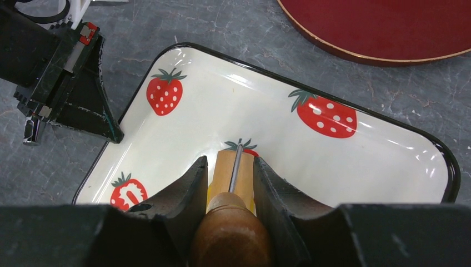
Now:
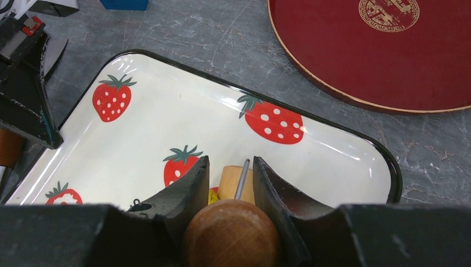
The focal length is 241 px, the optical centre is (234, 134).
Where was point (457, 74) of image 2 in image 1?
[448, 26]
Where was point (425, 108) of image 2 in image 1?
[412, 59]
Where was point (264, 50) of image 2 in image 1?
[264, 9]
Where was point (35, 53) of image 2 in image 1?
moved
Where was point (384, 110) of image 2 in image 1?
[371, 62]
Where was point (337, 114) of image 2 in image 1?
[329, 67]
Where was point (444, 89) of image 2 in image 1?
[433, 41]
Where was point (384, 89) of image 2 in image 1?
[374, 43]
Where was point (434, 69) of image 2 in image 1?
[425, 22]
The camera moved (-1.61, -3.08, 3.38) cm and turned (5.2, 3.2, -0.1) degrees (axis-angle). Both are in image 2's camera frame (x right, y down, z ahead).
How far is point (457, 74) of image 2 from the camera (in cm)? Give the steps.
Match in image 1: (448, 26)
Lens distortion: small
With the camera's turn undone = (448, 26) rotated by (-5.2, -3.2, 0.1) degrees = (419, 56)
Disparity in x = 419 − 457 = -38 px
Pixels from centre = 419 − 234 = 185 px
Depth = (focal length × move right − pixels from centre × move ahead) / disparity = (241 × (-1.61) − 185 × 3.38) / (-38) = (-388.01 − 625.3) / (-38) = -1013.31 / (-38) = 26.7 cm
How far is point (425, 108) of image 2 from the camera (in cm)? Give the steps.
Match in image 1: (412, 59)
Lens distortion: small
With the camera's turn undone = (412, 59) rotated by (-5.2, -3.2, 0.1) degrees = (388, 85)
Disparity in x = 388 − 425 = -37 px
Pixels from centre = 388 − 234 = 154 px
Depth = (focal length × move right − pixels from centre × move ahead) / disparity = (241 × (-1.61) − 154 × 3.38) / (-37) = (-388.01 − 520.52) / (-37) = -908.53 / (-37) = 24.6 cm
